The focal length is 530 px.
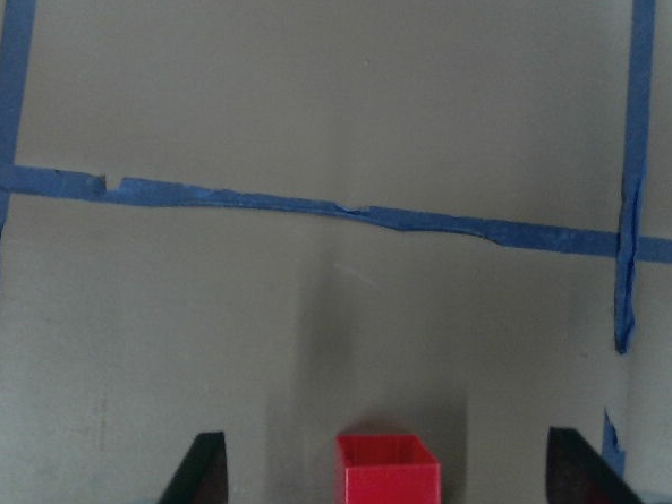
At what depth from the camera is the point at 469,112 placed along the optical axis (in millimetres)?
205

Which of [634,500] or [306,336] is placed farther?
[306,336]

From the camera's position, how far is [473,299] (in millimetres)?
203

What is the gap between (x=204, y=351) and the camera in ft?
0.631

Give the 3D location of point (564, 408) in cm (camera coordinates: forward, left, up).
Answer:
(20.6, -9.0, -6.2)

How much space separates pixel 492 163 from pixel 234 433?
141 millimetres

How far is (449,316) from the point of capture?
0.202 m

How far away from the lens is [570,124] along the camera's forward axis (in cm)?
20.9

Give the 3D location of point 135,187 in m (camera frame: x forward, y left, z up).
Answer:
(0.191, 0.072, 0.023)

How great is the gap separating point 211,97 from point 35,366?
0.375 ft

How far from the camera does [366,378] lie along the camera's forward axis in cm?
19.8

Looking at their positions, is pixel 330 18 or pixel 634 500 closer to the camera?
pixel 634 500

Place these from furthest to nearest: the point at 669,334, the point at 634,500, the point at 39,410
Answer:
the point at 669,334
the point at 39,410
the point at 634,500

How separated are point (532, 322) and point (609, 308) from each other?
1.30 inches

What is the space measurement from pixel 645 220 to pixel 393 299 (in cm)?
10.9

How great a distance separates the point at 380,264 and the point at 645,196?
11.3cm

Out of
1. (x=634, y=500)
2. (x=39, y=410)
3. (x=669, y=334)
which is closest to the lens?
(x=634, y=500)

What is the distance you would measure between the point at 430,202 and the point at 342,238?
0.120 feet

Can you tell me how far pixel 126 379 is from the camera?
0.189 m

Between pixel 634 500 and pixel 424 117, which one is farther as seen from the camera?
pixel 424 117

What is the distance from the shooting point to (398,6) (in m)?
0.203

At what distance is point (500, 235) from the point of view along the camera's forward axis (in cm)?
20.5

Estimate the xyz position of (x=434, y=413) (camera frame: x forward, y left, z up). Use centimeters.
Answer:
(20.0, -3.8, -6.2)
